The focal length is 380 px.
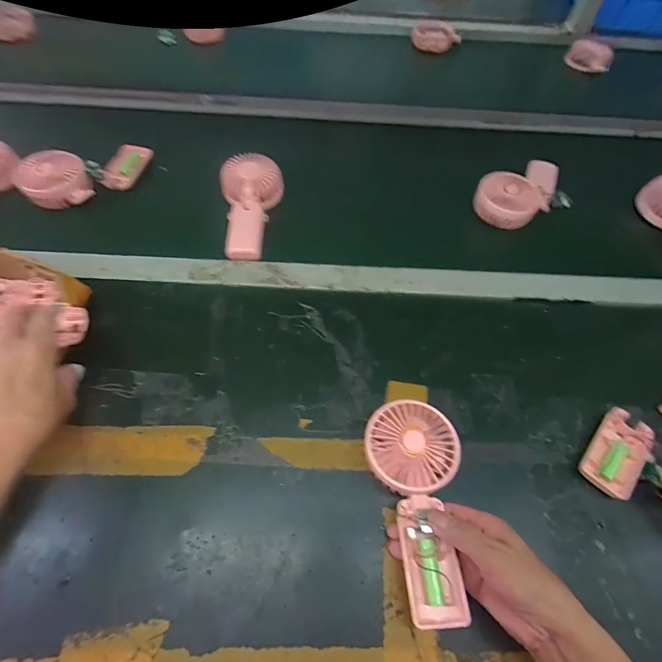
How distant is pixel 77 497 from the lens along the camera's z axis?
0.364m

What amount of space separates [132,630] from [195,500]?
0.343 ft

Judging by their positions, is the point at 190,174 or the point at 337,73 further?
the point at 337,73

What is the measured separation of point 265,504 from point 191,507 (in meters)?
0.071

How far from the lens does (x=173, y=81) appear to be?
3.661 feet

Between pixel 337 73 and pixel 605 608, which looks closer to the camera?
pixel 605 608

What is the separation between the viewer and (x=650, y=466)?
39.6 centimetres

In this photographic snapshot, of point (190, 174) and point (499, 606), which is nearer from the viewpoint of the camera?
point (499, 606)

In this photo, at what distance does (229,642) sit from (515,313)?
46.9 centimetres

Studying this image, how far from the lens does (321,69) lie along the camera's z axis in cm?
117.1

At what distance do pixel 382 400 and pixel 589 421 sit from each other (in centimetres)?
23.7

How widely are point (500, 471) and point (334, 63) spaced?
1.221 meters

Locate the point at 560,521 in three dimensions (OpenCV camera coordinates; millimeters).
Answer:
(225, 186, 372)

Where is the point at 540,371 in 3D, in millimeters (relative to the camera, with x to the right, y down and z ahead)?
(251, 48, 456)

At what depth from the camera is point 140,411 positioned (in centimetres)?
41.2

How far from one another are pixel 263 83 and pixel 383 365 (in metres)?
1.199

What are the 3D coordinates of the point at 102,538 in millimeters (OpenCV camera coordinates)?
(-210, 191, 350)

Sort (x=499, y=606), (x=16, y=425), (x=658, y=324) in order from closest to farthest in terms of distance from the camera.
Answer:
(x=16, y=425)
(x=499, y=606)
(x=658, y=324)

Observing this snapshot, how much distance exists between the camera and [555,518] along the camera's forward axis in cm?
37.3

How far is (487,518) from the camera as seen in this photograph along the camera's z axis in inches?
12.86

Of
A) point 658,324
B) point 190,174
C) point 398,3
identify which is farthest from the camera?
point 398,3

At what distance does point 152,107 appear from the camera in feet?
2.408

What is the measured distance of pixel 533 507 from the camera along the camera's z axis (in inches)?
14.86
